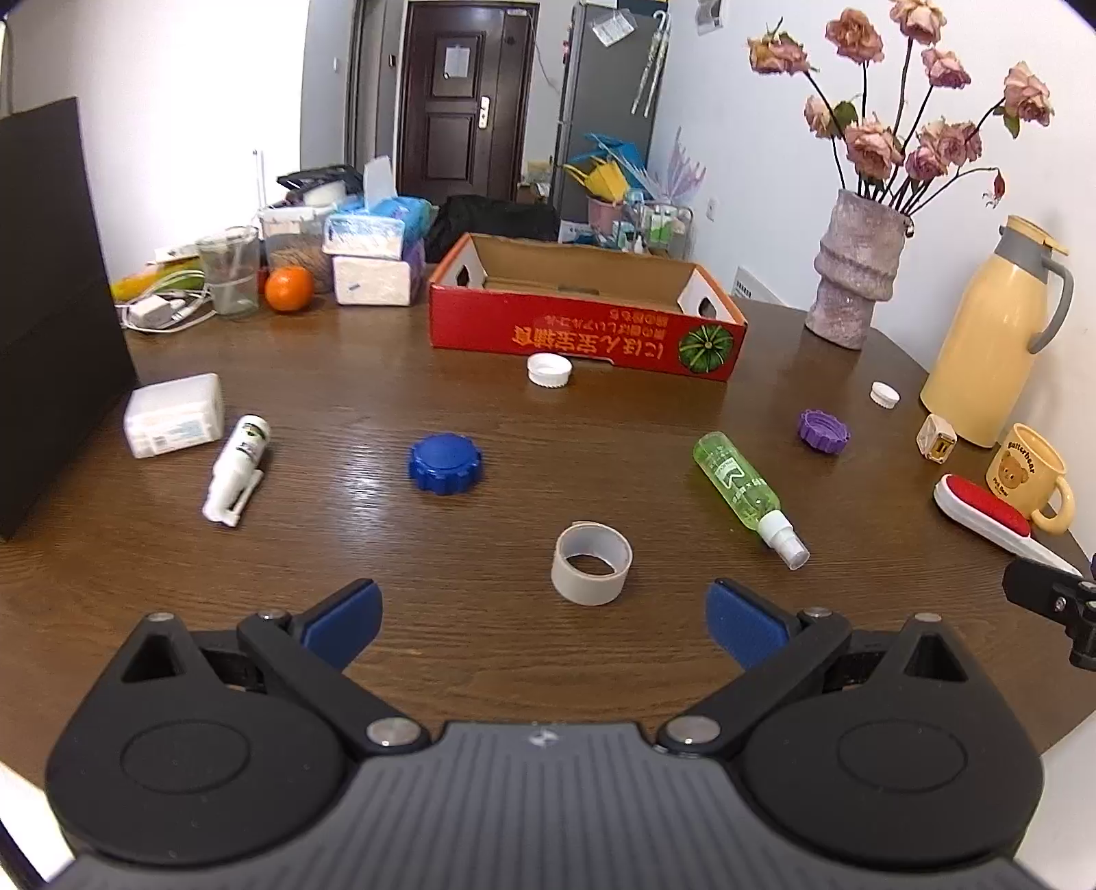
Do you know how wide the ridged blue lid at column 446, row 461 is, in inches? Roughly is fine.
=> 2 in
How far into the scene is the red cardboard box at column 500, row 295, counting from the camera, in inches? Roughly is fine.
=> 19 in
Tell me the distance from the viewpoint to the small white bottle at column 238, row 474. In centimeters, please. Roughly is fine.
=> 31 cm
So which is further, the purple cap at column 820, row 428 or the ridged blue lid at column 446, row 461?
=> the purple cap
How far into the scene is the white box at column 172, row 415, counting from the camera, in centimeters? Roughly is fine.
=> 33 cm
